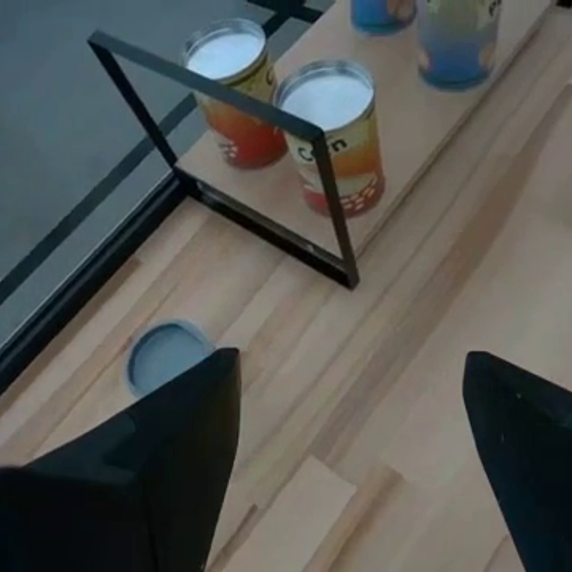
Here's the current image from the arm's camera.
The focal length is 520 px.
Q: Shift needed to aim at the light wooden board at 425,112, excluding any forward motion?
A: right by 84mm, then up by 49mm
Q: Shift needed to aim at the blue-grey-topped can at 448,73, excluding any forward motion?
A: right by 106mm, then up by 81mm
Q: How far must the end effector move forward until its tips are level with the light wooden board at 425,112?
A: 384mm
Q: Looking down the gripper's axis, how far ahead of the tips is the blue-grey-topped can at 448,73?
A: 399mm
